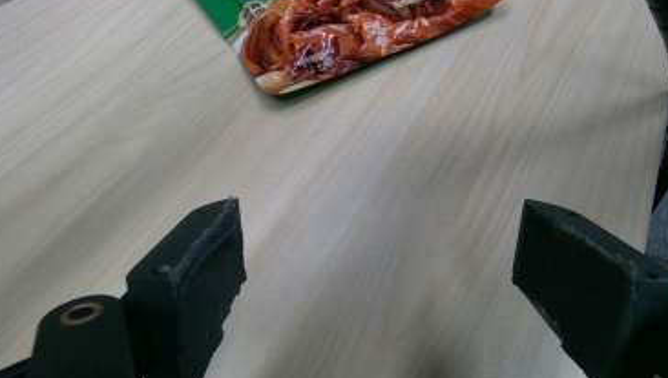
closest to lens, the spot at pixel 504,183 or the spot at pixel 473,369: the spot at pixel 473,369
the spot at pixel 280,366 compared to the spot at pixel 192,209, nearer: the spot at pixel 280,366
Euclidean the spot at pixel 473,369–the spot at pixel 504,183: 0.080 m
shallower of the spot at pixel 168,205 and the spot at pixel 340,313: the spot at pixel 340,313
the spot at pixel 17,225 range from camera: 0.193 m
